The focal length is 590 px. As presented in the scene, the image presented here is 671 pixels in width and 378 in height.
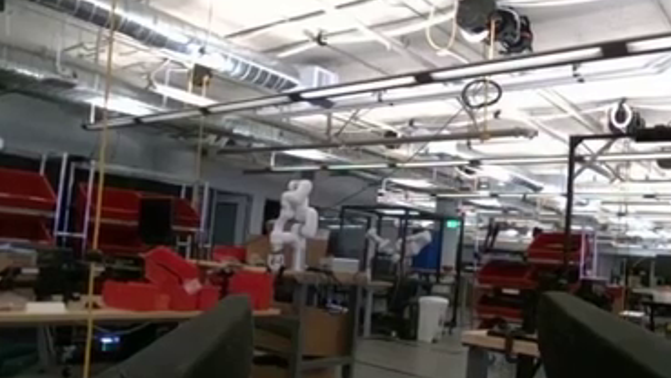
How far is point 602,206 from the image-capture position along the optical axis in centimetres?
430.3

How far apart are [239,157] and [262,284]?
6.983 feet

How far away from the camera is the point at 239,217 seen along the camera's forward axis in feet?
16.087

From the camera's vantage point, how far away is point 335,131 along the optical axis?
5.012 meters

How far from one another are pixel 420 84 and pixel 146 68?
221.2 centimetres

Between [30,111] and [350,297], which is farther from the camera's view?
[30,111]

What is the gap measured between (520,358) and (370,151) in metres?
2.769

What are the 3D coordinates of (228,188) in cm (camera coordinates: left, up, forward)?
(89.3, 0.4, 490.6)

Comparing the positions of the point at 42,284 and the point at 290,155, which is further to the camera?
the point at 290,155

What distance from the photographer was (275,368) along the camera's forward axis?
331.1 centimetres

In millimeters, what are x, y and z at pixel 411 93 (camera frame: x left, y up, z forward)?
(-610, 759, 4735)

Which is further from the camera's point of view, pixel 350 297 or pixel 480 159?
pixel 480 159

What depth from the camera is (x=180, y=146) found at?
5.040 metres

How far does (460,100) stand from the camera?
4593 mm

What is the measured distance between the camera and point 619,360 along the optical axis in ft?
0.258

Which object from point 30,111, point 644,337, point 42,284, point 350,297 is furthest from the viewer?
point 30,111

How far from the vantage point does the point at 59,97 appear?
4.512 metres

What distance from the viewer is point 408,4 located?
4.067 metres

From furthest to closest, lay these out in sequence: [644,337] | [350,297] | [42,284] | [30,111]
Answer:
[30,111] > [350,297] > [42,284] > [644,337]

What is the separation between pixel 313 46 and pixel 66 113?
6.615 ft

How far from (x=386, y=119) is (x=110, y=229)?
94.58 inches

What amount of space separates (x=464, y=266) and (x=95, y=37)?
11.073 feet

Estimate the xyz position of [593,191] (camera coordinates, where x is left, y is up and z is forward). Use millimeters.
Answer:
(-1879, -22, 4258)
